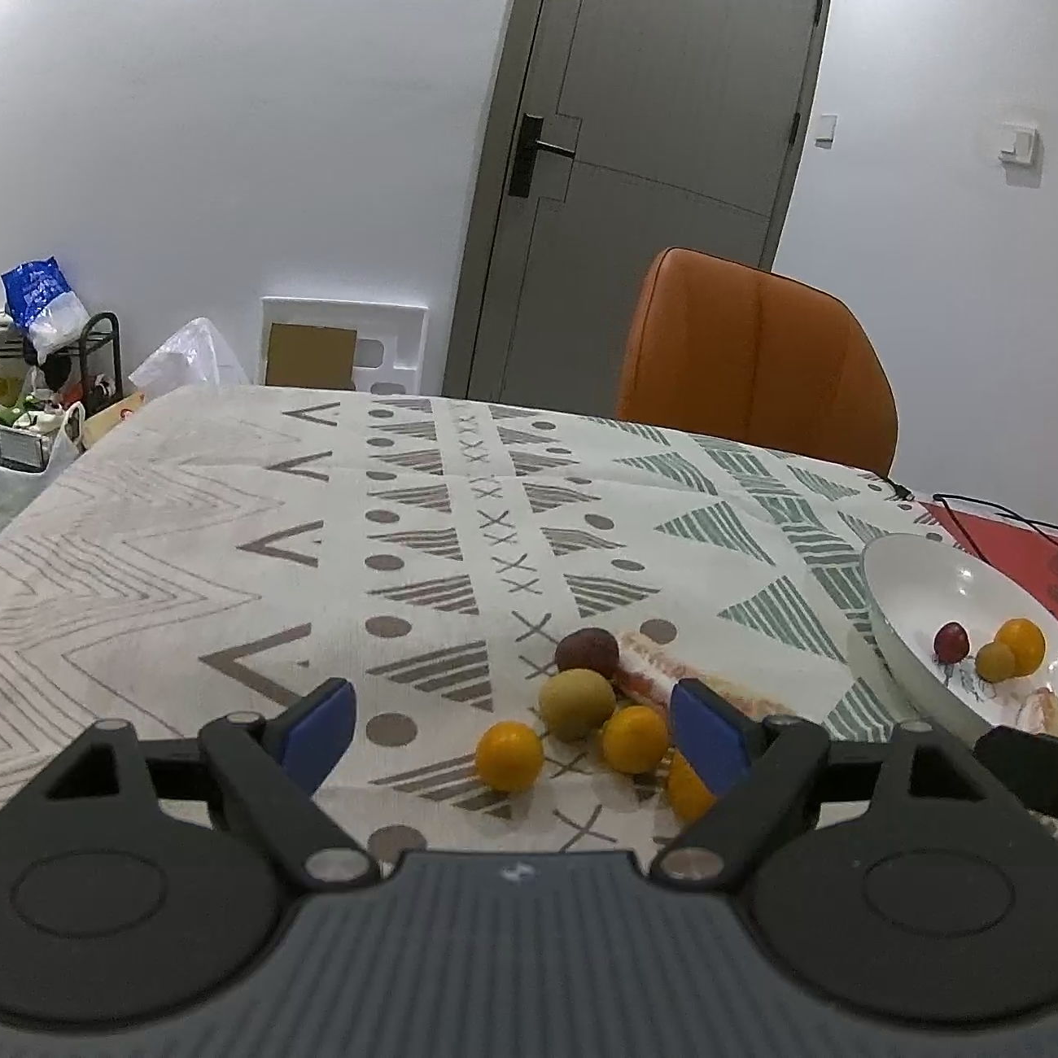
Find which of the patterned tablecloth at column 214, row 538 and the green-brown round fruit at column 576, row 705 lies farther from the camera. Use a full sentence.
Of the patterned tablecloth and the green-brown round fruit at column 576, row 705, the more distant from the viewpoint is the patterned tablecloth.
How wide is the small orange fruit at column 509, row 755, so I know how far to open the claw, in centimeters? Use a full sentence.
To grasp the small orange fruit at column 509, row 755, the gripper must open about 2.3 cm.
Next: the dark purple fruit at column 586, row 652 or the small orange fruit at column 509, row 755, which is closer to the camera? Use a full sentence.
In the comparison between the dark purple fruit at column 586, row 652 and the small orange fruit at column 509, row 755, the closer to the camera is the small orange fruit.
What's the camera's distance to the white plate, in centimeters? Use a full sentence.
The camera sees the white plate at a depth of 33.2 cm.
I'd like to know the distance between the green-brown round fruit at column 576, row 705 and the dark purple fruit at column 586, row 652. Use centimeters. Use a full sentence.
Measured in 3D, the distance from the green-brown round fruit at column 576, row 705 to the dark purple fruit at column 586, row 652 is 2.7 cm.
